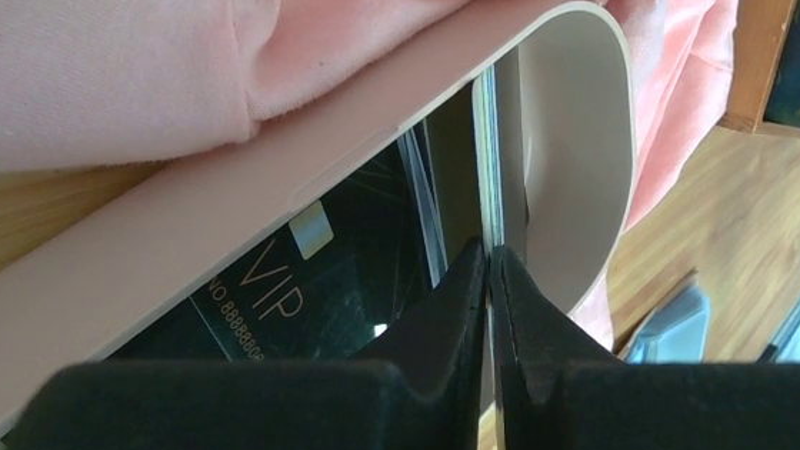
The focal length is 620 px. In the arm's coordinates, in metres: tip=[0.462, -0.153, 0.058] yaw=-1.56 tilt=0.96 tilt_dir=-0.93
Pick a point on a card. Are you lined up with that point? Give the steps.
Card: at (487, 175)
Spot straight below the gripper: (439, 221)
Offset right in the picture: about 0.018 m
Offset up in the picture: about 0.008 m
Picture right, in the arm's axes = (cos(yaw), sin(yaw)) = (cos(-1.56), sin(-1.56)) = (0.011, -1.000)
Picture up, in the arm's axes = (-sin(yaw), cos(yaw)) = (1.000, 0.011)
Move = offset right * picture right + offset up * picture up = 0.018 * (0.011, -1.000) + 0.008 * (1.000, 0.011) = (0.008, -0.018) m
Target = tip + move = (0.462, -0.153) + (0.008, -0.018) = (0.470, -0.171) m
Length of the move = sqrt(0.008^2 + (-0.018)^2) = 0.01970 m
Lined up (within 0.02 m)? 0.01970 < 0.02, so yes
